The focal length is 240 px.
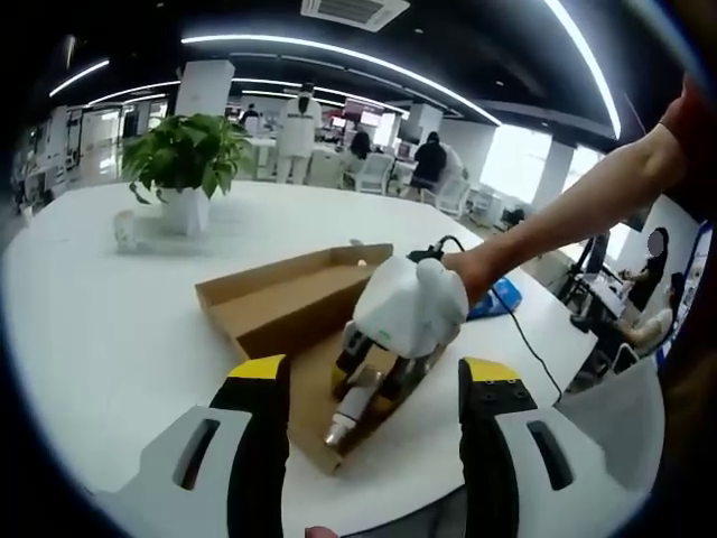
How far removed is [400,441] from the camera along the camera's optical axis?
0.221 m

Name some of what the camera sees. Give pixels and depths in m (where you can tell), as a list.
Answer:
- bottle (345, 417): 0.215 m
- white desk (101, 325)

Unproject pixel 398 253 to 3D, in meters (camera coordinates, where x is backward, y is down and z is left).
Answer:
(-0.667, -0.015, -0.085)

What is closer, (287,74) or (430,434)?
(430,434)

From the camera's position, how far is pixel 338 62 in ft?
12.741

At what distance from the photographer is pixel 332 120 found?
5.439 m

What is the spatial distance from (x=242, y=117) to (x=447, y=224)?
5.528m

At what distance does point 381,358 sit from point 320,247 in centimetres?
34.4

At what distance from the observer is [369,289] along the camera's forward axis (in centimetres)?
19.0

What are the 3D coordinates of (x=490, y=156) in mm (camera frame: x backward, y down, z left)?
(-5045, -2604, -3091)

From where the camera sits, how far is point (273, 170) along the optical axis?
2933mm

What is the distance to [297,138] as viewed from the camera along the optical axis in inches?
95.59

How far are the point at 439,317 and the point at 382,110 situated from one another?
12.574 feet

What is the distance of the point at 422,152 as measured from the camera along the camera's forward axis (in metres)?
3.381

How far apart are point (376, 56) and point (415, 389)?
4.984 metres

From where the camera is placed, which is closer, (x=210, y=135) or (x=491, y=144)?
(x=210, y=135)

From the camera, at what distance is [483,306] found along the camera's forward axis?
1.540 feet

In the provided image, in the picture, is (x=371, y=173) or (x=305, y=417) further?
(x=371, y=173)
